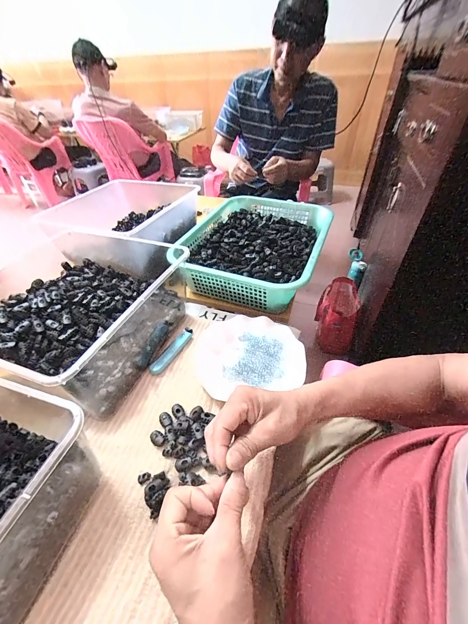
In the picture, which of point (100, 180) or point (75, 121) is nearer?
point (75, 121)

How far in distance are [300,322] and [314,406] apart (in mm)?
893

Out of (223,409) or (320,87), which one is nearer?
(223,409)

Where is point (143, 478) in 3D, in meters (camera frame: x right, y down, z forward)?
(-0.113, 0.207, 0.331)

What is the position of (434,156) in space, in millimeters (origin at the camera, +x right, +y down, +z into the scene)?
(459, -357, 609)

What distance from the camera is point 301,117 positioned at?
1059 millimetres

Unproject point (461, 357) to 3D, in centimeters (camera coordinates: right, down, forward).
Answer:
(30.3, 6.1, 35.3)

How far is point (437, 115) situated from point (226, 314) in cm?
64.1

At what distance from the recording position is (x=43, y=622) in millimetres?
254

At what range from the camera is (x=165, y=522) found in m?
0.22

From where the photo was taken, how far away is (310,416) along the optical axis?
301mm

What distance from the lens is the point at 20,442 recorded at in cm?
32.7

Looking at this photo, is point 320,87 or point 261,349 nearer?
point 261,349

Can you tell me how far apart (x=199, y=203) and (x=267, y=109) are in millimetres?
439

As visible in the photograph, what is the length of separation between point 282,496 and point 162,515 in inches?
9.07

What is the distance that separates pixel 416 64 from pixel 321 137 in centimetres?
39.3

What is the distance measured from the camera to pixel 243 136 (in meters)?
1.15

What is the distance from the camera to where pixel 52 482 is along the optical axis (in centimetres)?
28.5

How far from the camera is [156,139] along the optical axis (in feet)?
5.84

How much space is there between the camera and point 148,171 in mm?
1949

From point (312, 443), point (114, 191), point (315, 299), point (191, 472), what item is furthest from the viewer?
point (315, 299)

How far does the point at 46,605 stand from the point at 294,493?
0.30 meters

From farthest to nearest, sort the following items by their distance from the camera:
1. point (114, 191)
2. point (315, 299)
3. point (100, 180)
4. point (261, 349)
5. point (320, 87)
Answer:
point (100, 180) > point (315, 299) > point (320, 87) > point (114, 191) > point (261, 349)
